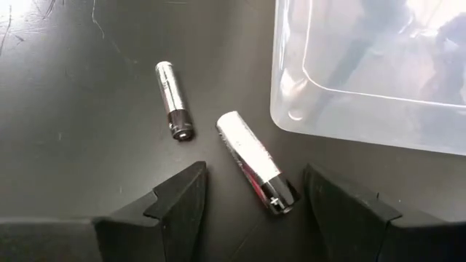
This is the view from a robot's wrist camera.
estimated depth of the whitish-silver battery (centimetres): 9.9
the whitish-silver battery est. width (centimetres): 1.3
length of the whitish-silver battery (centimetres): 5.0
